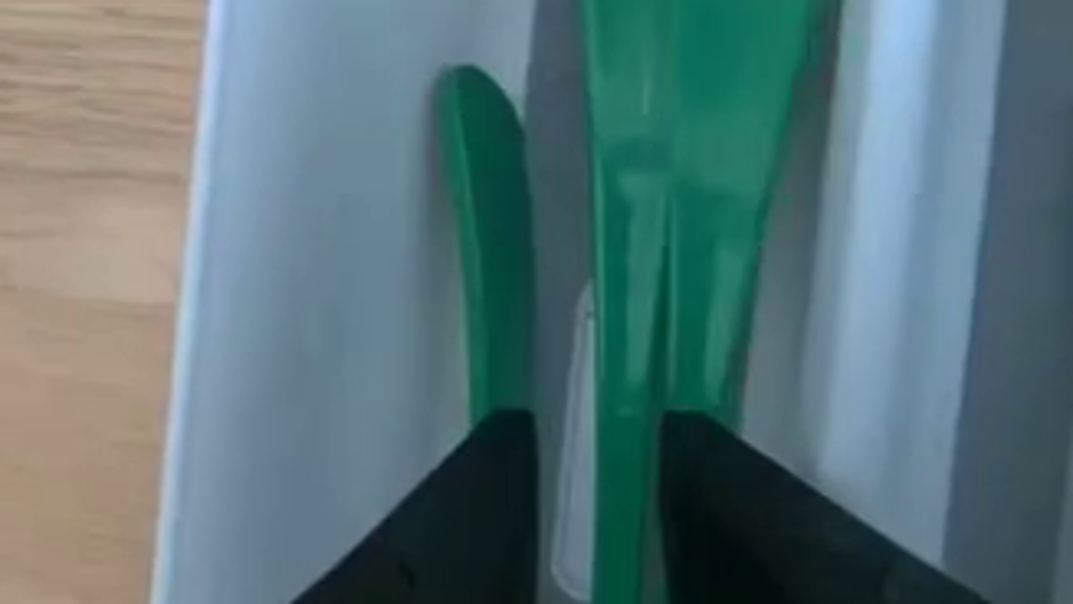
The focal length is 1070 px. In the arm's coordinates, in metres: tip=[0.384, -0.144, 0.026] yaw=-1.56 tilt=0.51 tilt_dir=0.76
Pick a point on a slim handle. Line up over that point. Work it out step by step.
Slim handle: pixel (487, 231)
Spot straight below the gripper: (624, 433)
Error right in the picture ≈ -0.017 m
Error up in the picture ≈ 0.022 m
Picture right, in the arm's axes = (cos(yaw), sin(yaw)) = (cos(-1.56), sin(-1.56)) = (0.011, -1.000)
Picture up, in the arm's axes = (-sin(yaw), cos(yaw)) = (1.000, 0.011)
Move = error right × picture right + error up × picture up = -0.017 × (0.011, -1.000) + 0.022 × (1.000, 0.011) = (0.022, 0.017) m
Target = tip + move = (0.384, -0.144) + (0.022, 0.017) = (0.406, -0.127) m
Length of the move = √(0.022² + 0.017²) = 0.028 m
Already lined up (within 0.02 m)? 0.028 ≥ 0.02, so no
